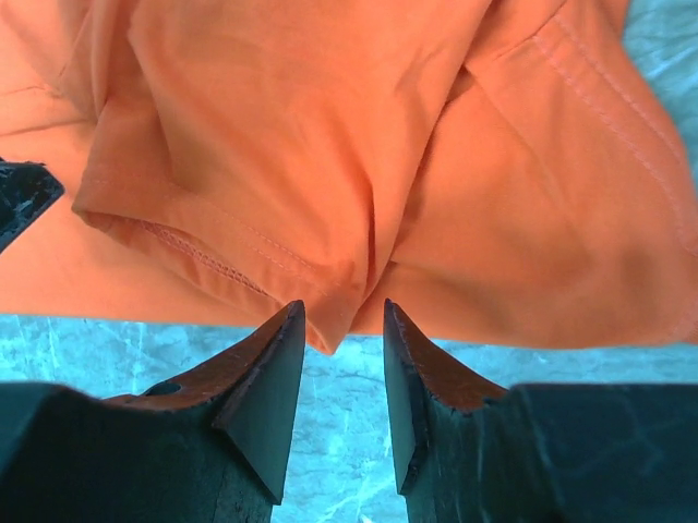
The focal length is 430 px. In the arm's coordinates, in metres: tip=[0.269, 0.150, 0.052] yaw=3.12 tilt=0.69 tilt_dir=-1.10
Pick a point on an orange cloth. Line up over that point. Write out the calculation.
Orange cloth: pixel (471, 162)
Where the gripper would land: (367, 289)
Offset right in the image ≈ 0.037 m
Offset up in the image ≈ 0.050 m
Image right, in the arm's axes = (cos(yaw), sin(yaw)) = (cos(3.12), sin(3.12)) = (-1.000, 0.022)
Image up, in the arm's axes = (-sin(yaw), cos(yaw)) = (-0.022, -1.000)
Move = offset right · image right + offset up · image up = 0.037 · (-1.000, 0.022) + 0.050 · (-0.022, -1.000) = (-0.038, -0.049) m
Goal = tip + move = (0.269, 0.150) + (-0.038, -0.049) = (0.231, 0.101) m
Length of the move = √((-0.038)² + (-0.049)²) = 0.062 m
Lined up already (within 0.02 m)? 0.062 ≥ 0.02, so no
